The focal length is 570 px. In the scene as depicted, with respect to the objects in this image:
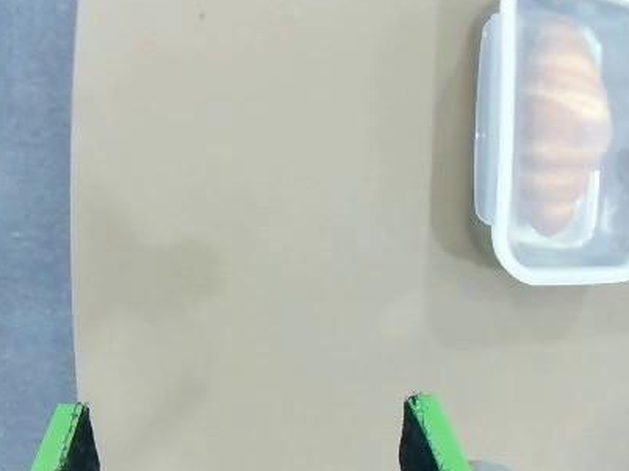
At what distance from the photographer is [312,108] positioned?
34.7 centimetres

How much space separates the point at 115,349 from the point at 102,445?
0.243ft

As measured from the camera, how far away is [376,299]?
37.6cm

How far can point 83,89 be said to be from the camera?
319 mm

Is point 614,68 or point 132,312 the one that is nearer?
point 132,312

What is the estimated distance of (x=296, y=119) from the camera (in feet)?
1.14

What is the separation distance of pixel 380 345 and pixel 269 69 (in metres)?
0.20

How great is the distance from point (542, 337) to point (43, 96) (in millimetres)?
1070

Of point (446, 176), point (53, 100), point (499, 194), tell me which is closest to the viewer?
point (499, 194)

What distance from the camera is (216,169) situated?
1.123ft

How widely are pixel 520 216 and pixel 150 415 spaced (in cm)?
28.8

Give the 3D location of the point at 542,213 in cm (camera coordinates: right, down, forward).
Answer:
(16.3, -1.7, 38.5)

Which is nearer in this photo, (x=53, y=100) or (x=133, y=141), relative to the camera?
(x=133, y=141)

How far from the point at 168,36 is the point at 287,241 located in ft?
0.48

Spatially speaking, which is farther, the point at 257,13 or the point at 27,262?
the point at 27,262

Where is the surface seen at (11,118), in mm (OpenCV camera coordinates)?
(-639, -256, 1075)

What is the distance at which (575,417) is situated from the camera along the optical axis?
42.8 centimetres

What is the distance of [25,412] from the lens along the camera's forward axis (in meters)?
1.18

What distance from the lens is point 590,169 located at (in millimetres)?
387

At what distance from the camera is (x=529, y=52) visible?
14.50 inches

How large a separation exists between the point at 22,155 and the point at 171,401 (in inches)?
37.10

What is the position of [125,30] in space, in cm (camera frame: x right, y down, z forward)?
(-11.3, -12.6, 31.8)

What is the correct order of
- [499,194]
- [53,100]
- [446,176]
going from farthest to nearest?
[53,100] → [446,176] → [499,194]
